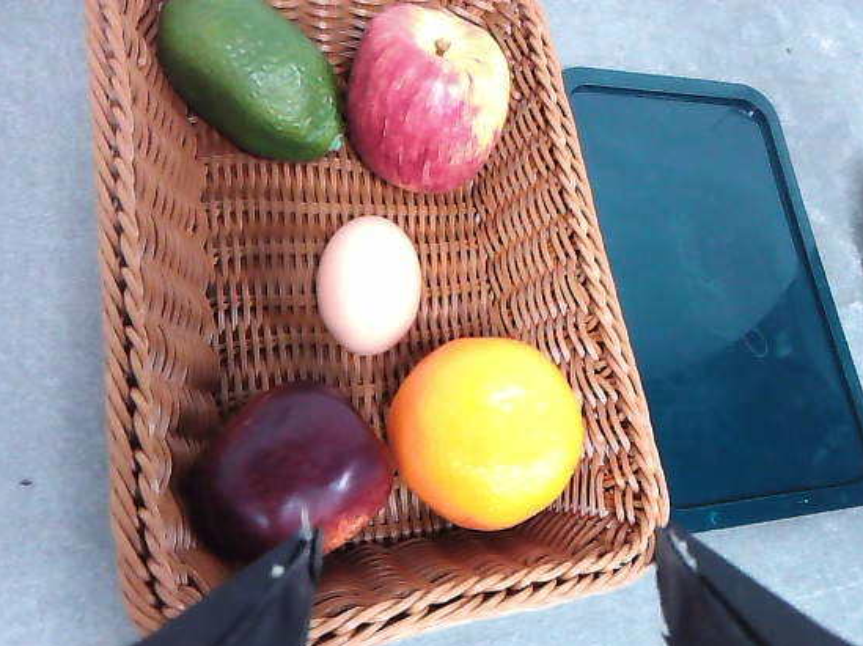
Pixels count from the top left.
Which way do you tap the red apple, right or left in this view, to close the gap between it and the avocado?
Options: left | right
left
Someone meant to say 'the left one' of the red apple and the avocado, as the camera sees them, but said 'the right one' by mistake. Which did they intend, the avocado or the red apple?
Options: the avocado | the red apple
the avocado
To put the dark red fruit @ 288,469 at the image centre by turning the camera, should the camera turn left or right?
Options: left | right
left
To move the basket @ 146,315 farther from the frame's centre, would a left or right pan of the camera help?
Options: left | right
right
